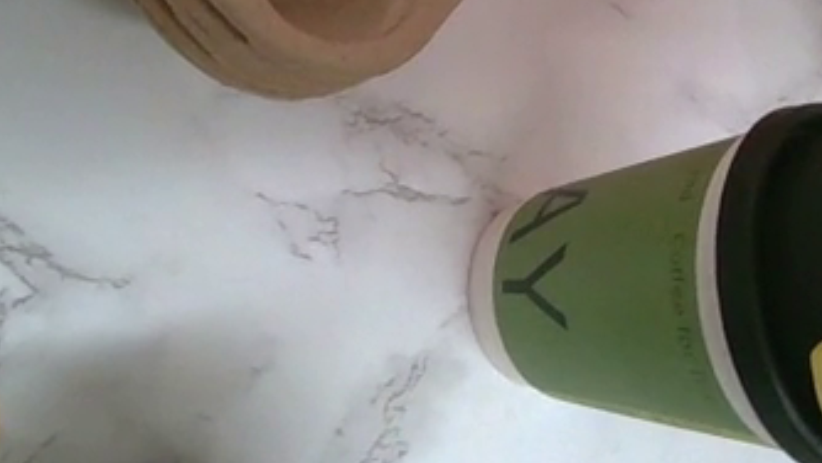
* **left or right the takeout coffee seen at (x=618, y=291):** right
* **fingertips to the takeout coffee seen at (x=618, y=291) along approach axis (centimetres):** 11.6
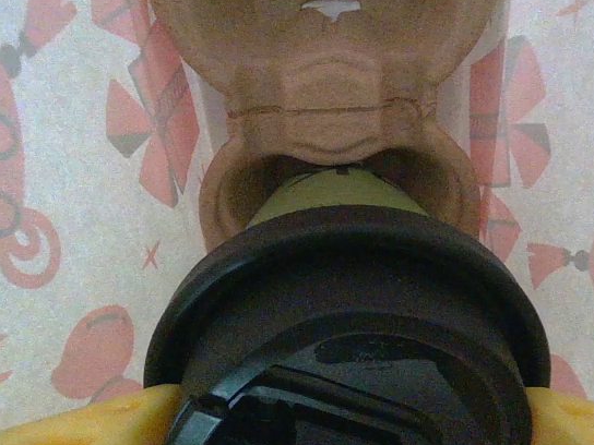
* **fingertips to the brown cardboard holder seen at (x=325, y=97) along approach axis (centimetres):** 8.0
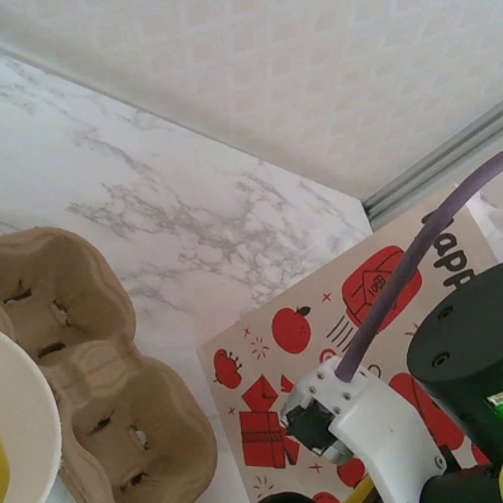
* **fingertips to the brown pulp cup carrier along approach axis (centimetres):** 18.2
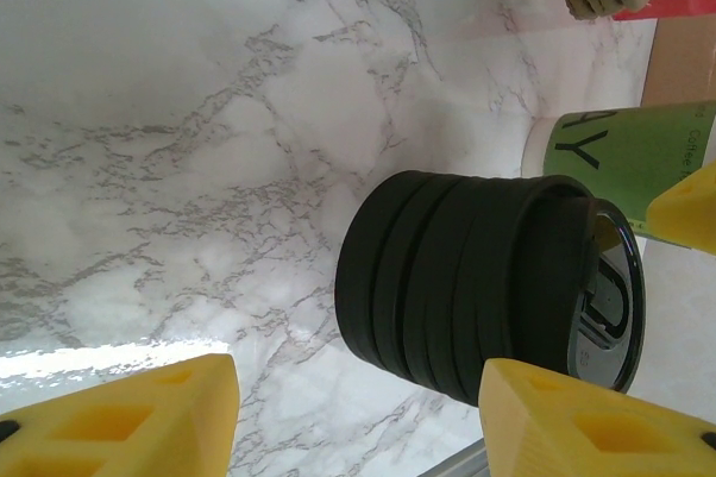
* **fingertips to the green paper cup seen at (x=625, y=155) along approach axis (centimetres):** 17.2
